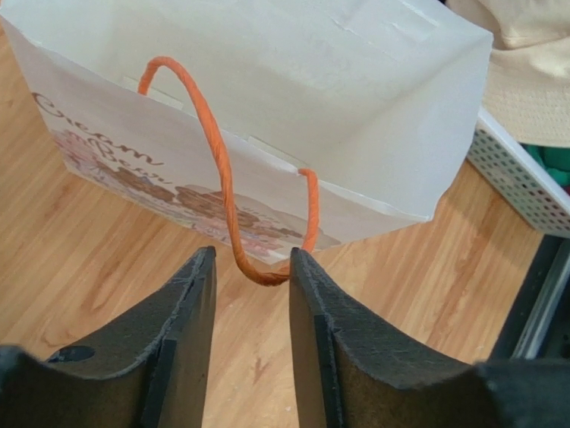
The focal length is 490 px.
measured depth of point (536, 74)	44 centimeters.
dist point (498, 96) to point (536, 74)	4 centimeters.
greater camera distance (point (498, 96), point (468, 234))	Point (468, 234).
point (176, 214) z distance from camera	42 centimeters.
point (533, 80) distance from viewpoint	45 centimeters.
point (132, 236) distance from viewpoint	45 centimeters.
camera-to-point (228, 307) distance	46 centimeters.
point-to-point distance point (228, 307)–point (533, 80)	35 centimeters.
